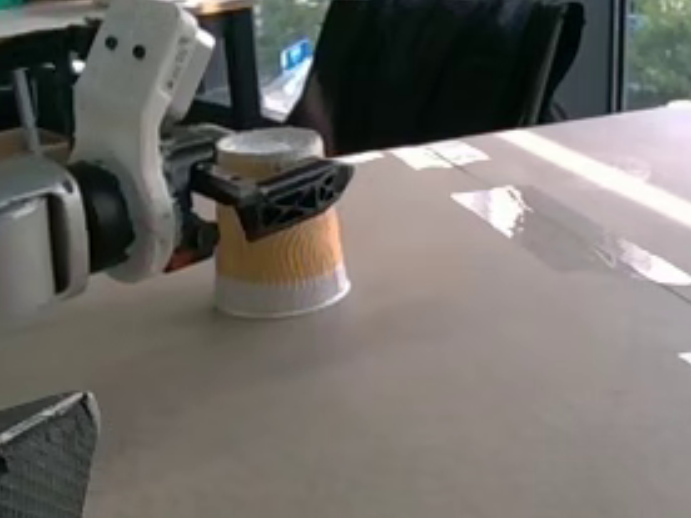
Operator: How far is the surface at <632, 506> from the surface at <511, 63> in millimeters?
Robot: 792
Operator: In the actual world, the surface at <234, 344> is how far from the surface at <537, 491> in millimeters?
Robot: 183
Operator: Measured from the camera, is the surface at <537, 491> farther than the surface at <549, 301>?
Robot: no
